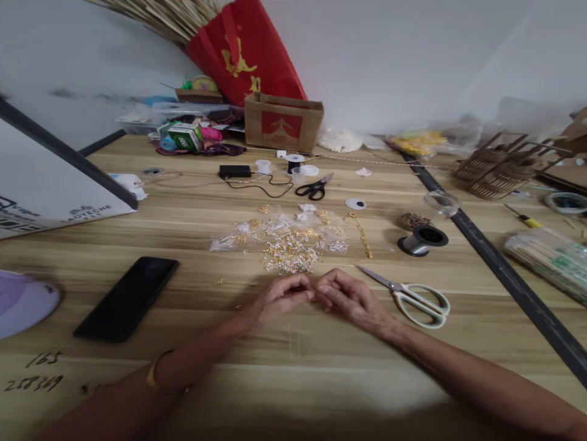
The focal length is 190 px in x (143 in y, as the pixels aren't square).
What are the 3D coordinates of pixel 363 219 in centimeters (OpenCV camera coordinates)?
(18.0, -0.5, 48.9)

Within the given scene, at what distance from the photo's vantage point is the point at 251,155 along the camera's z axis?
697 mm

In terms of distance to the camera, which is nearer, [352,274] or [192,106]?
[352,274]

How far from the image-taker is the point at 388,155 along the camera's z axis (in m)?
0.78

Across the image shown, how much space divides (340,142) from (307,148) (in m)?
0.16

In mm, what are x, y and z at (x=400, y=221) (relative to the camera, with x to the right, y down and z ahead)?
(270, 5, 479)

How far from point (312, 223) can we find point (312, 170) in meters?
0.29

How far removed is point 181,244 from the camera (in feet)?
1.30

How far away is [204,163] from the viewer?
2.133 ft

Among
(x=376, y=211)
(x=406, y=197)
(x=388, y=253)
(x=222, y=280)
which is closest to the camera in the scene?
(x=222, y=280)

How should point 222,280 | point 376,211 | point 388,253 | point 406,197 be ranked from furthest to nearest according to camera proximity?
point 406,197
point 376,211
point 388,253
point 222,280

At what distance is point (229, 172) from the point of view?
566 millimetres

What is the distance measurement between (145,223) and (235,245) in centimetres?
23.6

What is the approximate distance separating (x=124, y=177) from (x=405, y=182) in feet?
2.76

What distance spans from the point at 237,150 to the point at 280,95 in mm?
294

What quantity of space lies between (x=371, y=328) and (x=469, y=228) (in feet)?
1.52

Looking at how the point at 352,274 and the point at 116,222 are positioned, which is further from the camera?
the point at 116,222

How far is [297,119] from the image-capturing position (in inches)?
24.78

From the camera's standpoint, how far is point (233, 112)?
2.481ft

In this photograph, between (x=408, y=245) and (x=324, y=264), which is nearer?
(x=324, y=264)

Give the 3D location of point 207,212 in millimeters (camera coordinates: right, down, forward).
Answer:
(-217, -25, 479)

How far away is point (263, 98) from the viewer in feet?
2.30

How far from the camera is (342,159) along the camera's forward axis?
71.8cm
